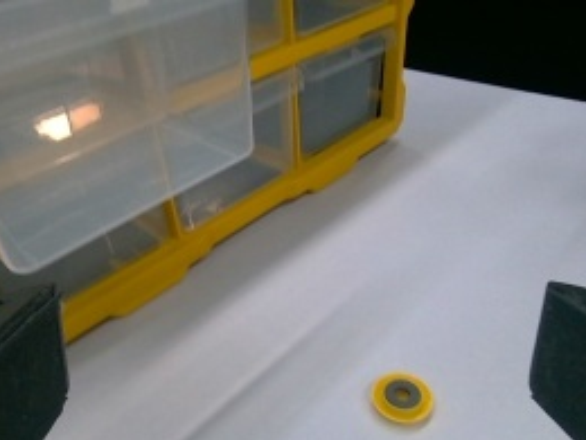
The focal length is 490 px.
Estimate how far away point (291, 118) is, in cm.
36.7
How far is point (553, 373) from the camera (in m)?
0.09
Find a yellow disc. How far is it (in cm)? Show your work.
Position in the image: (400, 391)
Opposite edges: (373, 398), (431, 398)
Span in pixels = 431 - 373 = 58 px
Real span: about 2.8 cm
Distance from the camera = focal length * real span / span in pixels = 490 * 2.8 / 58 = 23.7 cm
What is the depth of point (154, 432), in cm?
24.9
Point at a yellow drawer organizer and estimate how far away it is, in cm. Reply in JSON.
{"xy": [327, 44], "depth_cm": 35.1}
